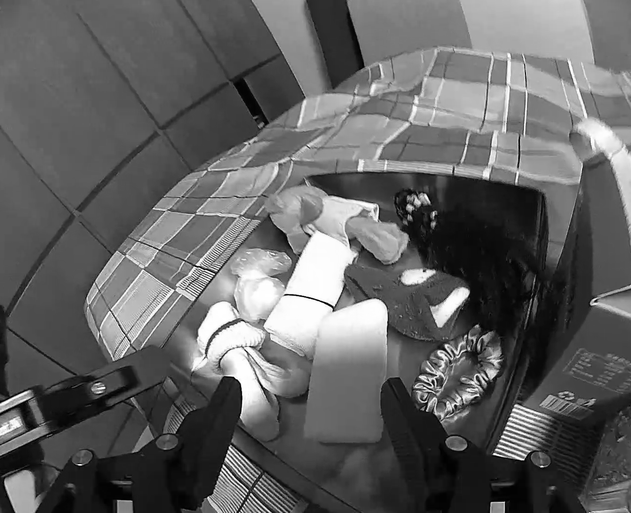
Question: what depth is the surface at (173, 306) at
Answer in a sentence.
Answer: From the viewpoint of this photo, the surface at (173, 306) is 382mm away.

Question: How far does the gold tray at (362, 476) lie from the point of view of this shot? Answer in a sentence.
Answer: The gold tray at (362, 476) lies at roughly 157mm from the camera.

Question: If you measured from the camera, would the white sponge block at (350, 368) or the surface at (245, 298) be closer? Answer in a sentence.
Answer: Checking the white sponge block at (350, 368) against the surface at (245, 298), the one with less depth is the white sponge block at (350, 368).

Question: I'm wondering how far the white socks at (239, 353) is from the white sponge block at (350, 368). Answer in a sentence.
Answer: Taking depth into account, the white sponge block at (350, 368) and the white socks at (239, 353) are 93mm apart.

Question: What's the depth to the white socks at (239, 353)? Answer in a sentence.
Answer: The camera is separated from the white socks at (239, 353) by 228mm.

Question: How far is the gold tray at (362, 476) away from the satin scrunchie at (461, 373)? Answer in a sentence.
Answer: A straight line from the gold tray at (362, 476) to the satin scrunchie at (461, 373) would be 95mm long.

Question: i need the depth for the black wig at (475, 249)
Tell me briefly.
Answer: The depth of the black wig at (475, 249) is 187mm.

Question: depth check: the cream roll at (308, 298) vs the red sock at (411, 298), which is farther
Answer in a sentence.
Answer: For the cream roll at (308, 298) versus the red sock at (411, 298), the deeper object is the cream roll.

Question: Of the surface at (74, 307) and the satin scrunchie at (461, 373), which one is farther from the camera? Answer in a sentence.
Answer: Of the pair the satin scrunchie at (461, 373) and the surface at (74, 307), the one farther out is the surface at (74, 307).

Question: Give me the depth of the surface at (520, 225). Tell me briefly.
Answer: The camera is separated from the surface at (520, 225) by 231mm.

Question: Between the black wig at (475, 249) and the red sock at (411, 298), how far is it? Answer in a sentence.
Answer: Measured in 3D, the distance from the red sock at (411, 298) to the black wig at (475, 249) is 57mm.

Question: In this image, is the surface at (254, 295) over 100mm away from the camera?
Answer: yes

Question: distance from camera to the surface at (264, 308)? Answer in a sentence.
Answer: Seen from the camera, the surface at (264, 308) lies at a depth of 260mm.

